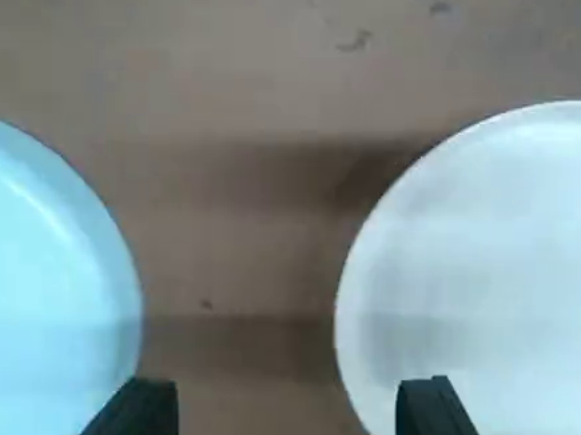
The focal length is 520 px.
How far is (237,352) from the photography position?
0.808 ft

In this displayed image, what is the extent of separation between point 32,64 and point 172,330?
0.131 metres

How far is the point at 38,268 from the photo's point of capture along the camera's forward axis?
0.220 m

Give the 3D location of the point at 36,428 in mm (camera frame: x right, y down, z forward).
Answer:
(-115, 97, 240)

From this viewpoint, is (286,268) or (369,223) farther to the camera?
(286,268)

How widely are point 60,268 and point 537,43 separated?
0.711 feet

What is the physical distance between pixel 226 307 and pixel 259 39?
0.392ft

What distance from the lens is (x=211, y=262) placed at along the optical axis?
9.33 inches

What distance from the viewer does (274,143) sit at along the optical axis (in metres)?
0.223

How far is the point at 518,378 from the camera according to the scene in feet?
0.762

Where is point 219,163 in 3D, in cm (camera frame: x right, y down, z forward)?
(-3.0, -2.3, 22.7)

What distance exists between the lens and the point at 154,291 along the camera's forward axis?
0.243 meters

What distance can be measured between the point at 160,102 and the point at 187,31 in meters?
0.031

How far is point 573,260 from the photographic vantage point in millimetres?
218

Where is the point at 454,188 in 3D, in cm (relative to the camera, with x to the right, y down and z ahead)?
(6.9, -1.2, 21.3)

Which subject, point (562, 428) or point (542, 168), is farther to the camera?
point (562, 428)

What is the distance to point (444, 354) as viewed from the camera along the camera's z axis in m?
0.232

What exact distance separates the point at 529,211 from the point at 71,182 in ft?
0.641

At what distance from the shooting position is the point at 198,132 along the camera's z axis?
224 mm

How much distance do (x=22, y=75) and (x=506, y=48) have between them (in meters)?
0.203

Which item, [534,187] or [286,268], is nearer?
[534,187]
